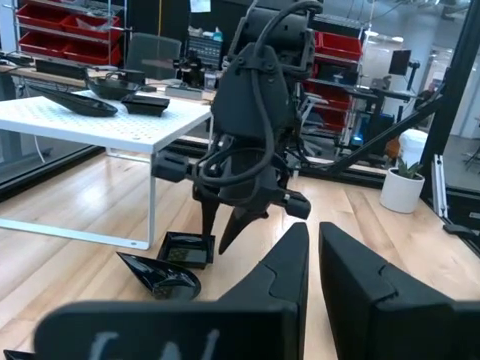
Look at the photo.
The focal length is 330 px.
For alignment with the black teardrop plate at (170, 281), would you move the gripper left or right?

left

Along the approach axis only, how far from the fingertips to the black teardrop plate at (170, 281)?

0.175 m

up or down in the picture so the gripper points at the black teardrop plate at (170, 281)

down

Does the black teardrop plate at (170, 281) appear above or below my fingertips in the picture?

below

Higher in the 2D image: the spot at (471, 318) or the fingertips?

the fingertips

